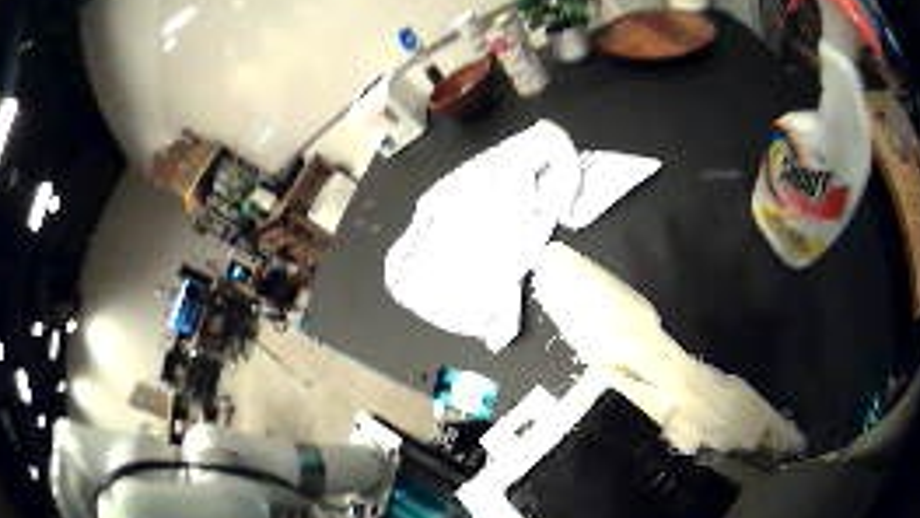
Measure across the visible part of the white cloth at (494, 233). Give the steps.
Physical size ≈ 31.8 cm
Edge pixels: (423, 318), (573, 142)
Size in the image = √((573 - 423)² + (318 - 142)²) = 231 px
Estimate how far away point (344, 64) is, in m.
0.889
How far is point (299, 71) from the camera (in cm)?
94.0
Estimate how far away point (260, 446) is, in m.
0.253
